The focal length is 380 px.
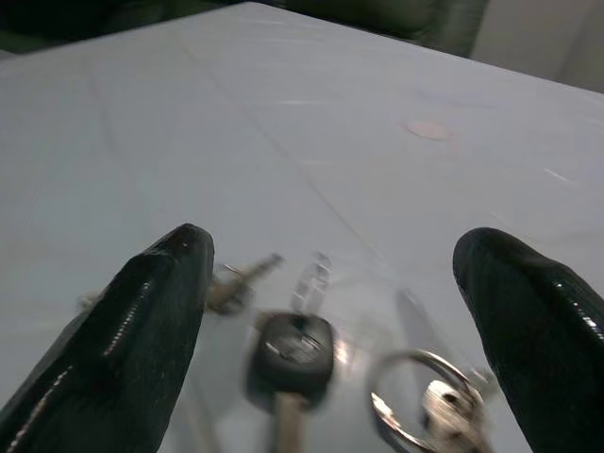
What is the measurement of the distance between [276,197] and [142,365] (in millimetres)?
184

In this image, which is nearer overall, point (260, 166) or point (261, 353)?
point (261, 353)

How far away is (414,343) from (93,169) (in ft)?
0.679

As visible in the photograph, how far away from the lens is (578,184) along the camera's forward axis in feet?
1.077

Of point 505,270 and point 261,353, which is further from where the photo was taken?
point 261,353

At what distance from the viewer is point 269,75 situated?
0.428 metres

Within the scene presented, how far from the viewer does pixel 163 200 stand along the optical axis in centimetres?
22.3

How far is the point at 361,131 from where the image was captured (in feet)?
1.132

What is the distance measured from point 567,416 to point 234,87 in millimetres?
374

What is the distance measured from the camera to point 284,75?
436mm

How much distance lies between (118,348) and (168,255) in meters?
0.023

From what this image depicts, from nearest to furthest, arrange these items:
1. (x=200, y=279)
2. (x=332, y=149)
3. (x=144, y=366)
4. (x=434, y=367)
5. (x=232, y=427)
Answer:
(x=144, y=366) → (x=200, y=279) → (x=232, y=427) → (x=434, y=367) → (x=332, y=149)

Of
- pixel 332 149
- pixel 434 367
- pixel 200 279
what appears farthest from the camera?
pixel 332 149

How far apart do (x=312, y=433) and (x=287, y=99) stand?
0.312 metres

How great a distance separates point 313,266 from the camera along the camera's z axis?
19.6 cm

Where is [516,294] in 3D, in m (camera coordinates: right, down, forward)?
(0.043, 0.015, 0.076)

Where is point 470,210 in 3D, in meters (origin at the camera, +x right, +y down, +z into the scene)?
(0.118, -0.006, 0.265)

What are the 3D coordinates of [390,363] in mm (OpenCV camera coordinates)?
(37, 59, 157)

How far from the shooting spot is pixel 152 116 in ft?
1.002

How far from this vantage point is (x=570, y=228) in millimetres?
266

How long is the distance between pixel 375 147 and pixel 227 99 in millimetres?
142

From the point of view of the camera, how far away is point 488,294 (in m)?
0.087

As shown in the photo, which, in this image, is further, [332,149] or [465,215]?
[332,149]
